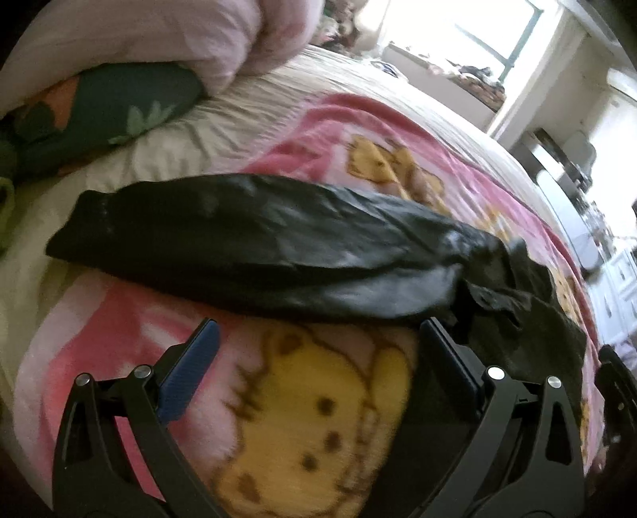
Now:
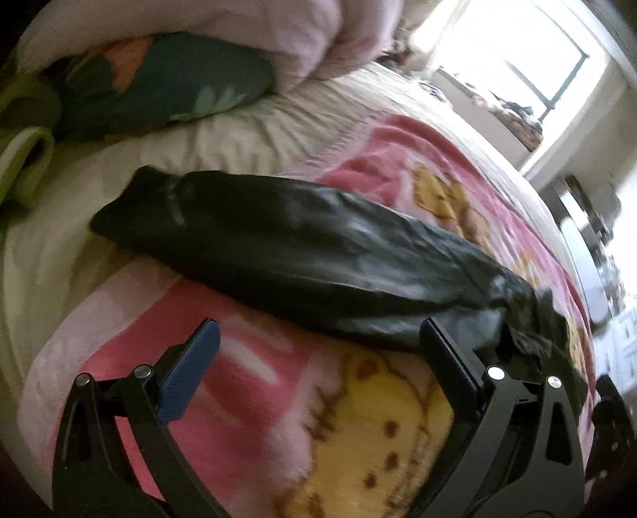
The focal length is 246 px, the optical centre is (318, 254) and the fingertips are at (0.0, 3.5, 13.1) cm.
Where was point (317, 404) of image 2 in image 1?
[239, 382]
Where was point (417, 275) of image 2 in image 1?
[344, 243]
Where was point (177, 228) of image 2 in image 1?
[110, 238]
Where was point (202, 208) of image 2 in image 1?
[129, 217]
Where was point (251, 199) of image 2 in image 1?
[168, 200]
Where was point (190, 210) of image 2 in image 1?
[120, 221]
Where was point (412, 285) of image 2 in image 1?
[336, 253]
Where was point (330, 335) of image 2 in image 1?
[251, 314]
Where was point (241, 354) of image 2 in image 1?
[160, 338]
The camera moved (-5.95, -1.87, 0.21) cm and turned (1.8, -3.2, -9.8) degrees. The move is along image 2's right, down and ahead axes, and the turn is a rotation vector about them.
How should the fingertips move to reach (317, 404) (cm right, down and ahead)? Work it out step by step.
In image 1: (239, 382)
Lens distortion: too large to triangulate
Depth by eye ≈ 14.3 cm
Right of the camera ≈ 0.0 cm
Down from the camera ≈ 10.1 cm
From the fingertips = (right, down, depth) - fingertips = (0.0, 10.1, 14.3) - (0.0, 3.5, 13.1) = (0.0, 6.6, 1.2) cm
Between the fingers? no
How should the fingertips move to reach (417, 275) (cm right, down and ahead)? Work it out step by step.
In image 1: (344, 243)
Lens distortion: too large to triangulate
Depth by eye ≈ 21.9 cm
Right of the camera ≈ 9.4 cm
Down from the camera ≈ 2.0 cm
From the fingertips = (right, down, depth) - fingertips = (9.4, 2.0, 21.9) - (0.0, 3.5, 13.1) = (9.4, -1.5, 8.8) cm
Between the fingers? no
